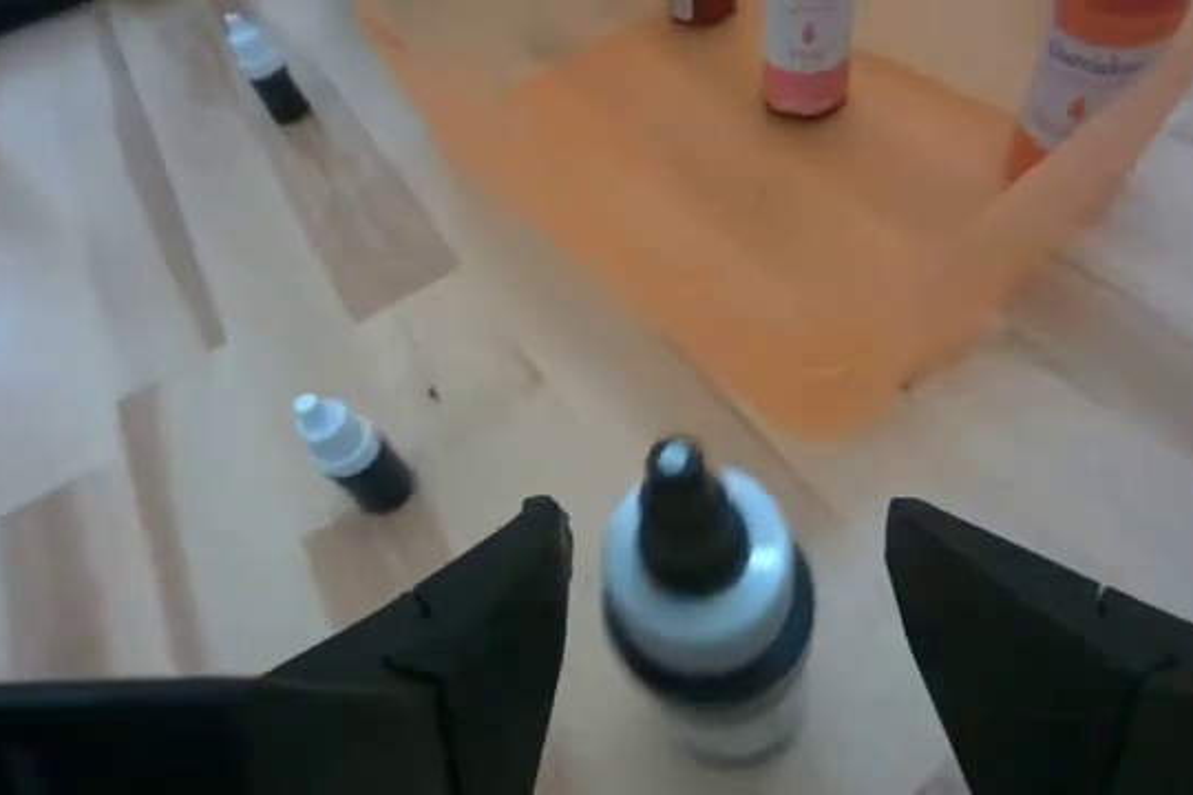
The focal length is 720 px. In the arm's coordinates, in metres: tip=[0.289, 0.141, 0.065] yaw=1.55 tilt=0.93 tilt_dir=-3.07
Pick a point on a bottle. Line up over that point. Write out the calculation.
Bottle: at (701, 592)
Where the gripper would land: (732, 524)
Gap right in the image ≈ -0.004 m
Gap up in the image ≈ -0.013 m
Image right, in the arm's axes = (cos(yaw), sin(yaw)) = (cos(1.55), sin(1.55)) = (0.021, 1.000)
Image up, in the arm's axes = (-sin(yaw), cos(yaw)) = (-1.000, 0.021)
Move = gap right · image right + gap up · image up = -0.004 · (0.021, 1.000) + (-0.013) · (-1.000, 0.021) = (0.013, -0.004) m
Target = tip + move = (0.289, 0.141) + (0.013, -0.004) = (0.302, 0.137) m
Length of the move = √(0.013² + (-0.004)²) = 0.014 m
Already lined up (within 0.02 m)? 0.014 < 0.02, so yes
